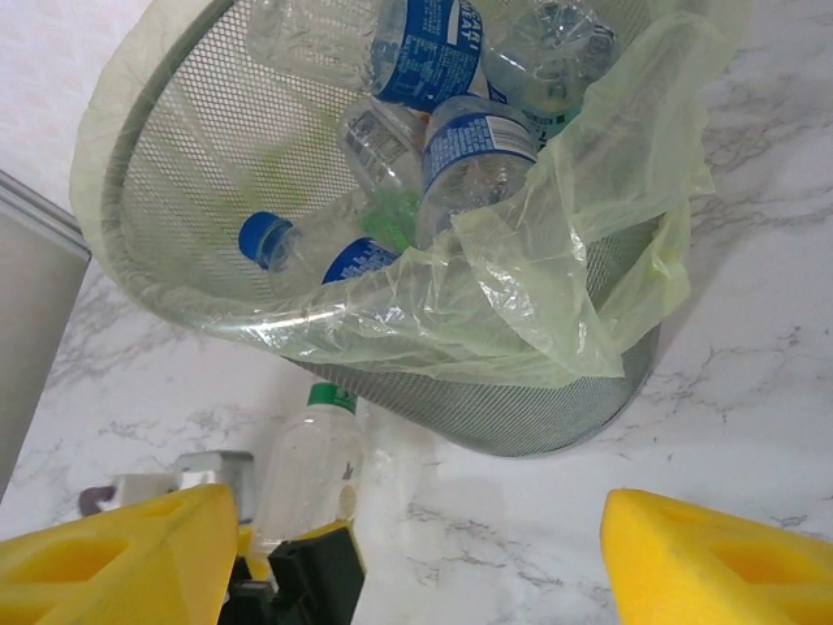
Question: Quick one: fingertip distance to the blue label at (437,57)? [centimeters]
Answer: I'd put it at 25.1cm.

